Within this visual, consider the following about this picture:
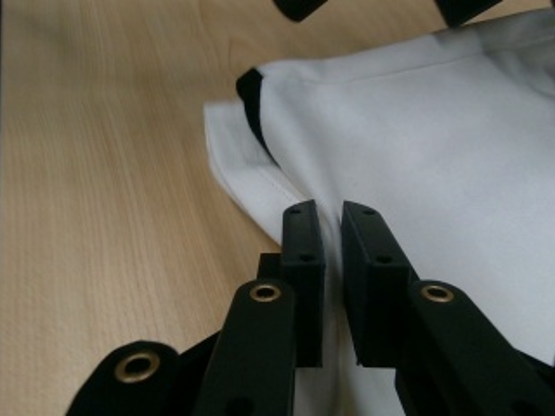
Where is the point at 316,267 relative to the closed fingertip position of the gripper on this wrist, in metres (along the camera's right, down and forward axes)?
(-0.005, 0.004, -0.037)

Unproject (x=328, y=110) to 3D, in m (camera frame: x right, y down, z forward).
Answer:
(0.021, -0.040, 0.154)

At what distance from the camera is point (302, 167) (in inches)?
4.89

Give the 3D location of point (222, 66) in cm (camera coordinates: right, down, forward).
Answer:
(-2.9, -7.7, 20.5)

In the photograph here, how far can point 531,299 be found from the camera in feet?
0.338

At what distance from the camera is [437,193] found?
0.132 metres

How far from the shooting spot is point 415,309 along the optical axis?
0.212 feet

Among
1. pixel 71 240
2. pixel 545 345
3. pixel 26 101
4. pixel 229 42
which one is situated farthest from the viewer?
pixel 229 42

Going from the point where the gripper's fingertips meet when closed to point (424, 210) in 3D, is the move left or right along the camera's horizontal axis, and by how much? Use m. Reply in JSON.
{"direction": "right", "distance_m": 0.037}

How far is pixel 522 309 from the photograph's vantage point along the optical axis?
10.2 centimetres

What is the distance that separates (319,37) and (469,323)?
204mm

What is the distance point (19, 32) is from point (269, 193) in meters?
0.202

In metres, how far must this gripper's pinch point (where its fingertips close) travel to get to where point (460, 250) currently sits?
0.045

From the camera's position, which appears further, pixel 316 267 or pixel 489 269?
pixel 489 269

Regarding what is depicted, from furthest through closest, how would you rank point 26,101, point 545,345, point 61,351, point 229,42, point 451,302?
point 229,42
point 26,101
point 61,351
point 545,345
point 451,302

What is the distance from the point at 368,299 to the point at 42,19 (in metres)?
0.263

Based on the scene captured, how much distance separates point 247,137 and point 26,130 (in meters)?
0.106

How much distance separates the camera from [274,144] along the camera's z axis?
0.441ft

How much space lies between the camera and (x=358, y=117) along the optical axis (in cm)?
15.5

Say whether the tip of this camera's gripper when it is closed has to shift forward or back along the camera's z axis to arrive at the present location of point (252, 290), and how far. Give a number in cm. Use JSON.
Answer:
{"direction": "back", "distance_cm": 4.1}

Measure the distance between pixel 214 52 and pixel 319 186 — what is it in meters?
0.133

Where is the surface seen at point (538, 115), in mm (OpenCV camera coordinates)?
(110, -39, 153)

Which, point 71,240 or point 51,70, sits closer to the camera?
point 71,240

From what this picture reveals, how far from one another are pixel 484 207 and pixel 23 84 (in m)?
0.222

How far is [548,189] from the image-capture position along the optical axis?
12.8 cm

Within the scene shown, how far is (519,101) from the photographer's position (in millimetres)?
158

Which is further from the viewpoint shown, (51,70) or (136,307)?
(51,70)
